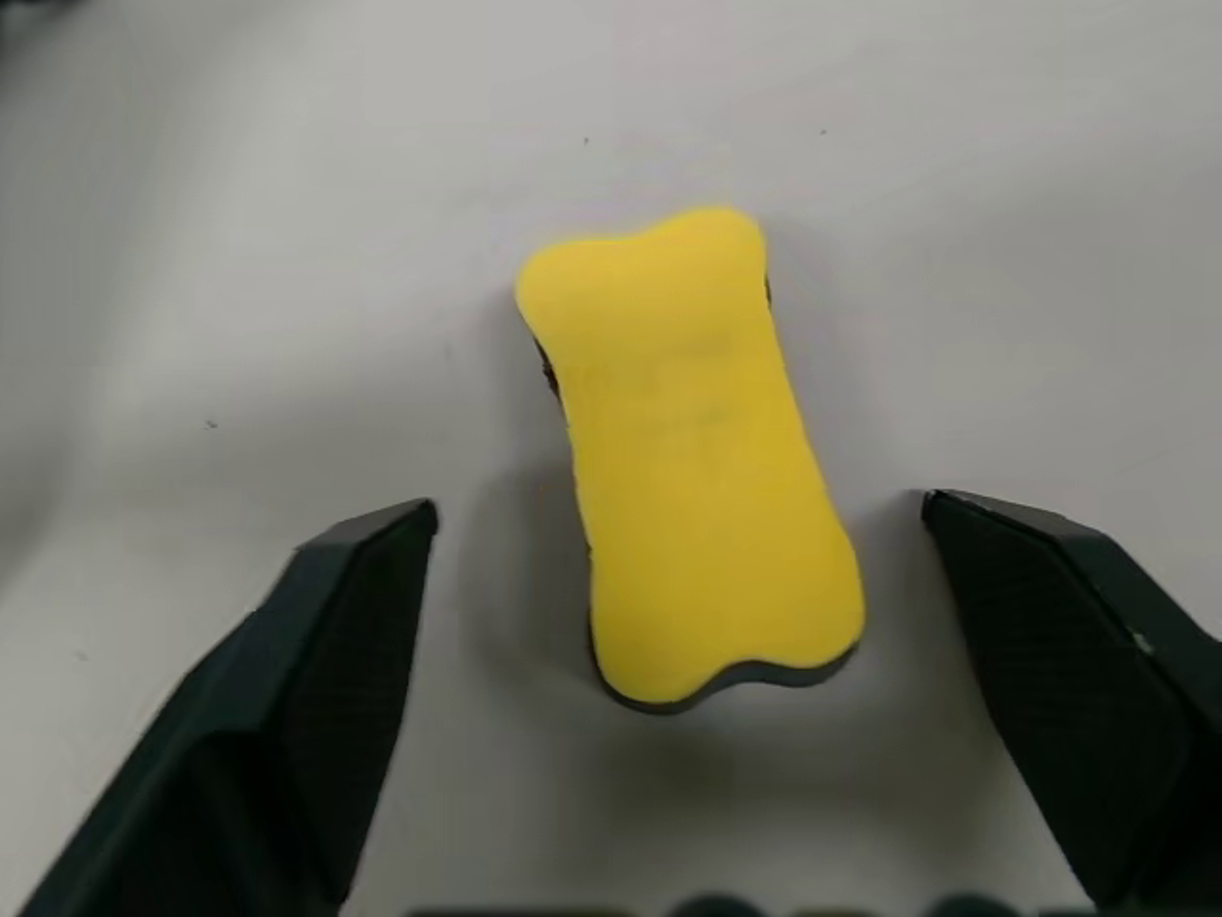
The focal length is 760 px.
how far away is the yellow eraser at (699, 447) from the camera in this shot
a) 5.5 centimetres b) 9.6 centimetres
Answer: b
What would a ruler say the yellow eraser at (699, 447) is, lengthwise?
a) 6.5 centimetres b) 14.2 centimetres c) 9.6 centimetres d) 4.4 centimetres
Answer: a
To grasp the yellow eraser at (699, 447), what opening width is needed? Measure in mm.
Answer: 31 millimetres
